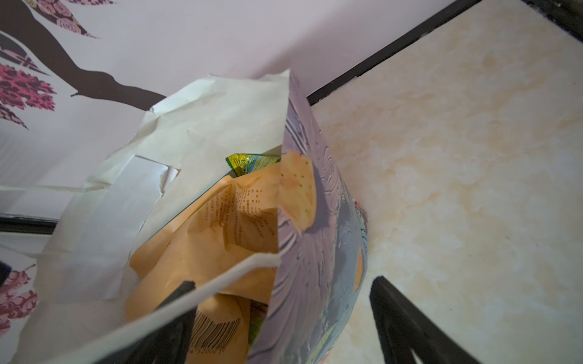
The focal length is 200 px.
Please determine whether the green-yellow pouch @ [252, 162] is closer to the camera than the point at [219, 34]. Reply YES or NO.
Answer:
YES
Farther one, the point at [232, 182] or the point at [346, 160]?
Answer:
the point at [346, 160]
Tell me whether the point at [202, 150] is closer to the camera than the point at [495, 191]. Reply YES or NO.
Answer:
YES
Checking: how far is the point at [218, 142] from my camera right now, in millimetres?
Answer:
187 mm
In this picture, how far from the camera is the point at [489, 275], in millimetres?
Answer:
210 mm
distance from the point at [346, 160] to the green-yellow pouch @ [252, 162], in millimetres?
Answer:
177 mm
